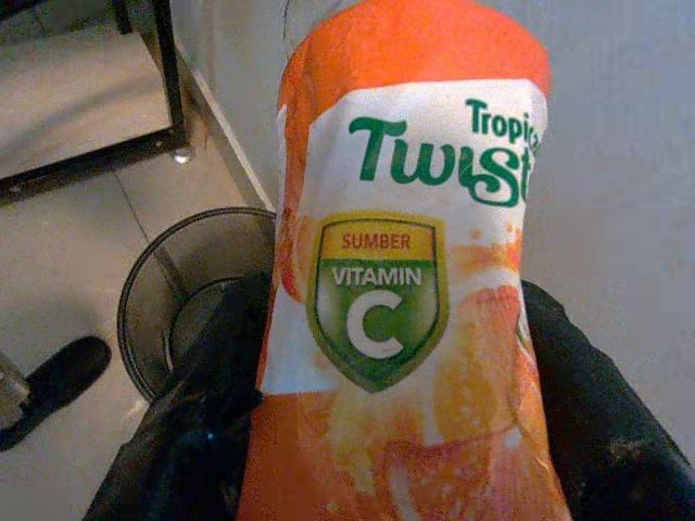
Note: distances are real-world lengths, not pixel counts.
spatial distance the spot at column 631, row 110 to the spot at column 659, row 238:
57 millimeters
spatial distance the spot at column 544, row 450 to the spot at column 639, row 61:
171 millimeters
lens-to-spot at column 93, row 113 distance:
745 millimeters
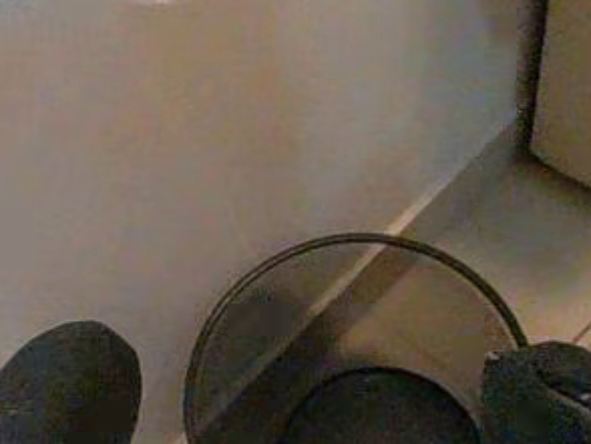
spatial distance the spot at column 135, row 99 to the spot at column 67, row 67:
56 millimeters
spatial distance the spot at column 545, row 380 to the spot at column 23, row 388:
53 millimeters
lens-to-spot at column 37, row 266 distance:
481 millimeters
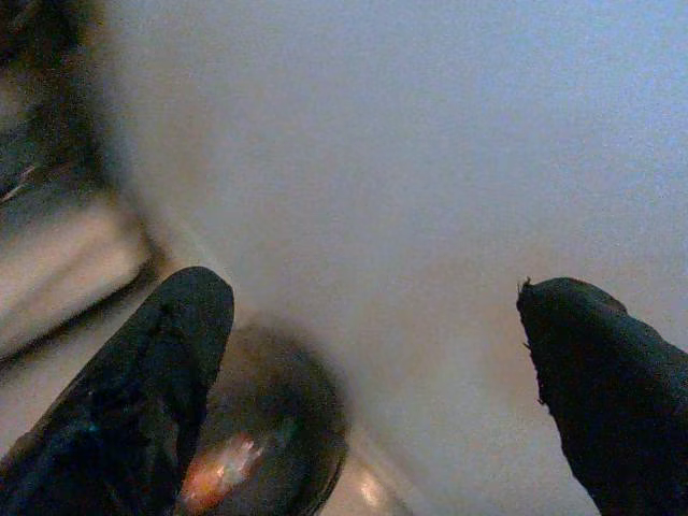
spatial distance the spot at column 165, row 303 to the spot at column 79, row 421:
27 millimeters
spatial distance the spot at column 601, row 300 to the spot at column 217, row 301:
78 millimeters
lens-to-spot at column 601, row 300 distance:
83 millimeters
